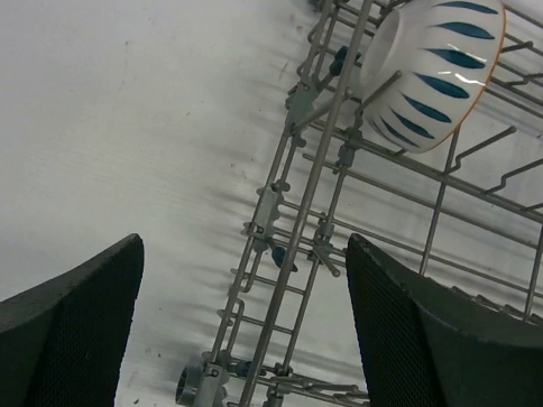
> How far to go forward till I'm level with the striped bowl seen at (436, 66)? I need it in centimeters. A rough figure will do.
14
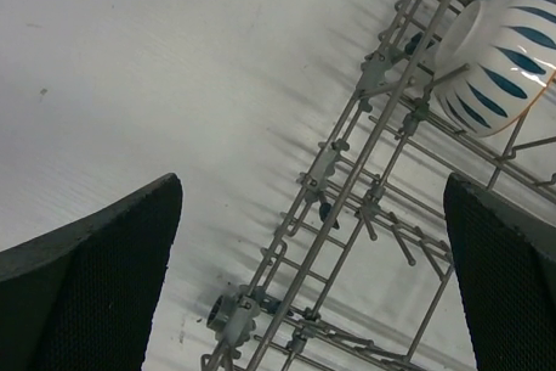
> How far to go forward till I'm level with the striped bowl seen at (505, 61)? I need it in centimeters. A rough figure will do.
14
